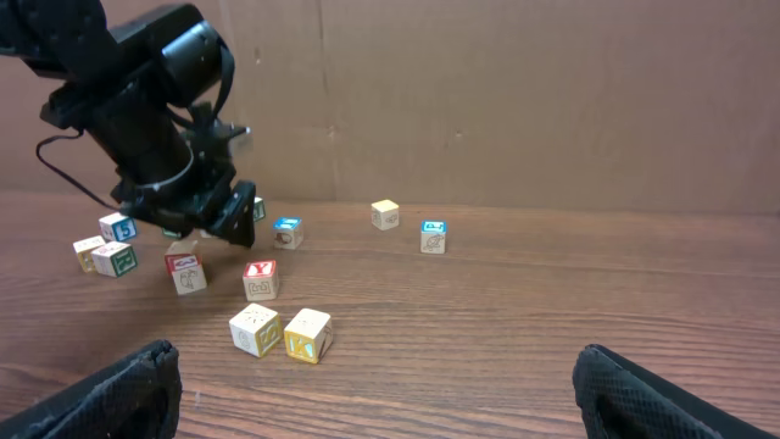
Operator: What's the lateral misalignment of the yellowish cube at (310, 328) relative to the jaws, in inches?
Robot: 2.5 in left
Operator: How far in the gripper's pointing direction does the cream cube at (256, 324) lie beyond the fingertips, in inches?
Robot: 7.7 in
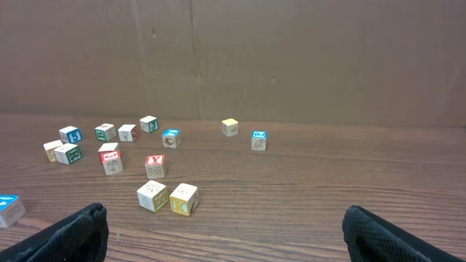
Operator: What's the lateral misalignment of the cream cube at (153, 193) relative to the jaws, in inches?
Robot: 4.4 in left
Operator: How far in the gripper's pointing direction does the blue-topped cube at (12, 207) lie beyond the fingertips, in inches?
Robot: 7.0 in
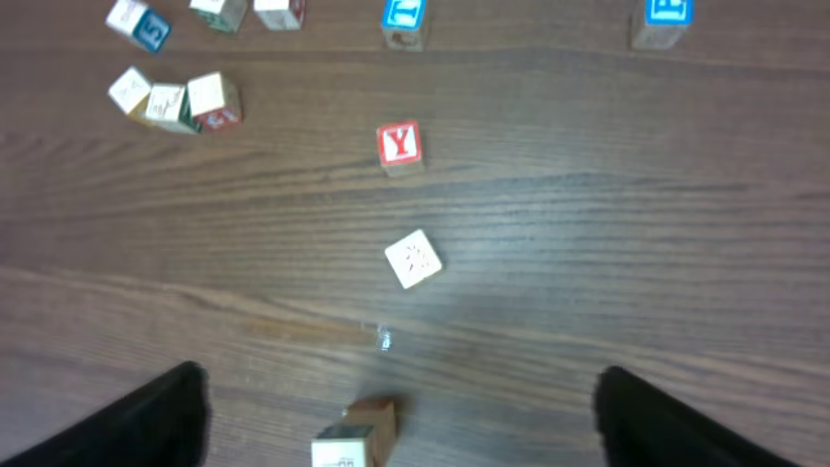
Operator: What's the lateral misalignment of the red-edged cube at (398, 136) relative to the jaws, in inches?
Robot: 0.4 in left
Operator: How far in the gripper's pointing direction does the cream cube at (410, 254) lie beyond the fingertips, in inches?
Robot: 7.3 in
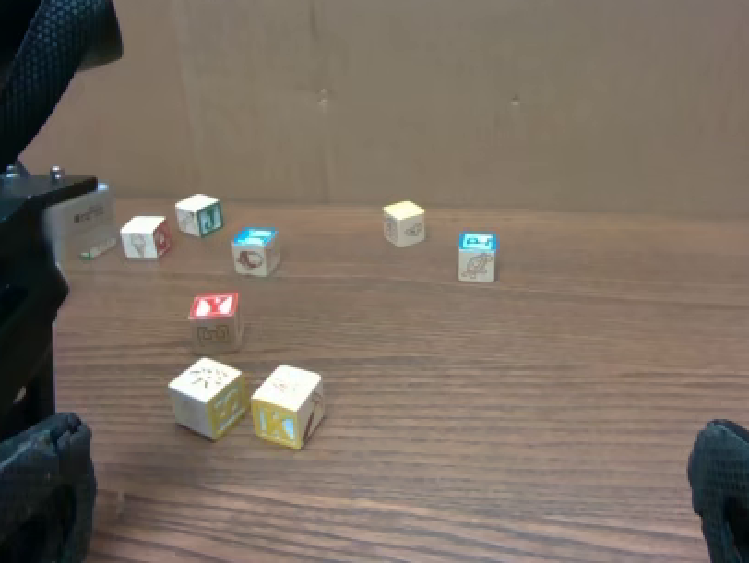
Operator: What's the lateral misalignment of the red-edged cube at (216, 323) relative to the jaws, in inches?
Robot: 5.1 in left
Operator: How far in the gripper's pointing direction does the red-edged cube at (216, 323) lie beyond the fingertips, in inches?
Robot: 10.5 in
